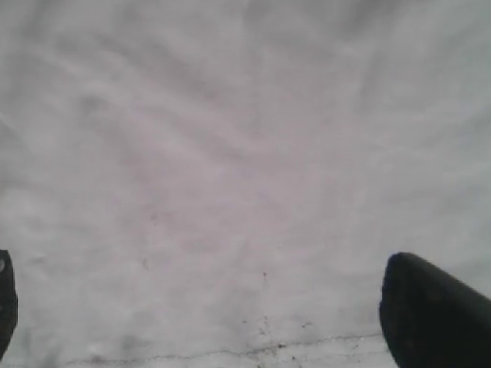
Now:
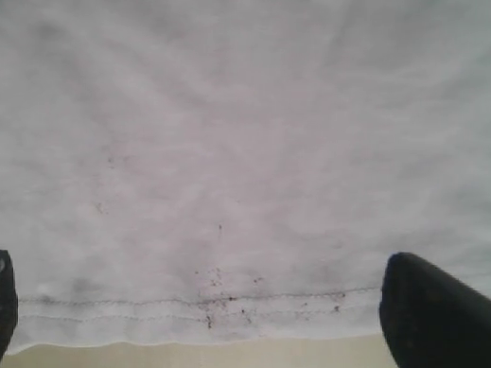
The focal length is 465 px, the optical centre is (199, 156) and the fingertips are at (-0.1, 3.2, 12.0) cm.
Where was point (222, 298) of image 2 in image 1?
[271, 346]
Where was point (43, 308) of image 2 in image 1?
out of view
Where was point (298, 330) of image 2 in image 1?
out of view
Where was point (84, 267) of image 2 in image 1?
[132, 324]
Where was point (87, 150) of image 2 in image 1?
[132, 211]
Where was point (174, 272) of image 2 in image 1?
[222, 323]
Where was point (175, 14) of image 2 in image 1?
[209, 78]
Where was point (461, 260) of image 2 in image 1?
out of view
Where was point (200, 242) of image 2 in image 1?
[245, 291]
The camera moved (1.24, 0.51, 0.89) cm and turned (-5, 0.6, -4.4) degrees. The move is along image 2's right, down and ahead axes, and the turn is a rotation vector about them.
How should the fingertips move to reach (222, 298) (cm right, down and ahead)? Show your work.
Same point in image 1: (271, 346)
Lens distortion: small
With the camera's turn undone = (271, 346) rotated by (5, -0.6, 4.4) degrees = (251, 305)
Parallax in x = 251 - 222 = 29 px
Pixels from centre = 251 - 199 = 52 px
Depth = (focal length * move right - pixels from centre * move ahead) / parallax = (465 * 1.24 - 52 * 0.89) / 29 = (576.6 - 46.28) / 29 = 530.32 / 29 = 18.3 cm
Right of the camera = (x - centre x) * depth / focal length = (222 - 199) * 18.3 / 465 = 0.9 cm
Down from the camera = (y - centre y) * depth / focal length = (298 - 156) * 18.3 / 465 = 5.6 cm
From the fingertips = (right, down, depth) - fingertips = (0.9, 5.6, 18.3) - (-0.1, 3.2, 12.0) = (1.0, 2.4, 6.3) cm
Between the fingers? no
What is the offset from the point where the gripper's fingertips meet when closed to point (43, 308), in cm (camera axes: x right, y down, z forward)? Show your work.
Same point in image 1: out of view, so can't triangulate
Estimated depth ≈ 19.2 cm
Right of the camera ≈ -6.3 cm
Down from the camera ≈ 6.2 cm
From the fingertips = (right, down, depth) - fingertips = (-6.3, 6.2, 19.2) - (-0.1, 3.2, 12.0) = (-6.2, 3.0, 7.2) cm
Between the fingers? no
